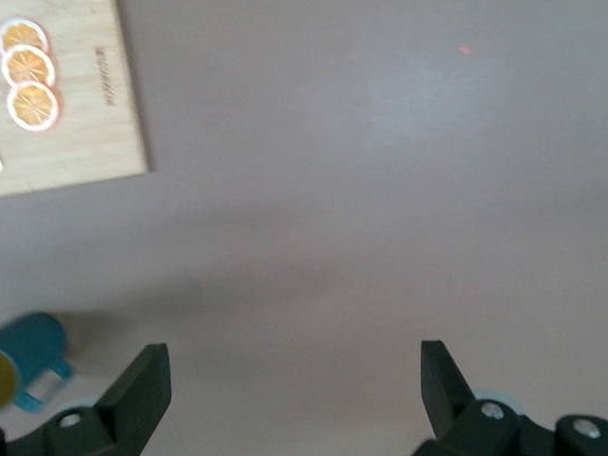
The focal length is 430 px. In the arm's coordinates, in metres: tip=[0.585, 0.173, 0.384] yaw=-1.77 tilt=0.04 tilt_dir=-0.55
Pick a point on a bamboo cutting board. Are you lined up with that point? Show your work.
Bamboo cutting board: pixel (94, 141)
Spot straight below the gripper: (308, 216)
Gap right in the image ≈ -0.254 m
Gap up in the image ≈ 0.098 m
Image right, in the arm's axes = (cos(yaw), sin(yaw)) = (cos(-1.77), sin(-1.77)) = (-0.198, -0.980)
Image up, in the arm's axes = (-sin(yaw), cos(yaw)) = (0.980, -0.198)
Move = gap right * image right + gap up * image up = -0.254 * (-0.198, -0.980) + 0.098 * (0.980, -0.198) = (0.146, 0.230) m
Goal = tip + move = (0.585, 0.173) + (0.146, 0.230) = (0.731, 0.403) m
Distance to move = sqrt(0.146^2 + 0.230^2) = 0.272 m
Lined up (within 0.02 m)? 0.272 >= 0.02, so no
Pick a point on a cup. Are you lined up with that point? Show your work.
Cup: pixel (8, 357)
Spot straight below the gripper: (308, 216)
Gap right in the image ≈ -0.316 m
Gap up in the image ≈ -0.129 m
Image right, in the arm's axes = (cos(yaw), sin(yaw)) = (cos(-1.77), sin(-1.77)) = (-0.198, -0.980)
Image up, in the arm's axes = (-sin(yaw), cos(yaw)) = (0.980, -0.198)
Move = gap right * image right + gap up * image up = -0.316 * (-0.198, -0.980) + (-0.129) * (0.980, -0.198) = (-0.064, 0.335) m
Goal = tip + move = (0.585, 0.173) + (-0.064, 0.335) = (0.521, 0.508) m
Distance to move = sqrt((-0.064)^2 + 0.335^2) = 0.341 m
Lined up (within 0.02 m)? 0.341 >= 0.02, so no
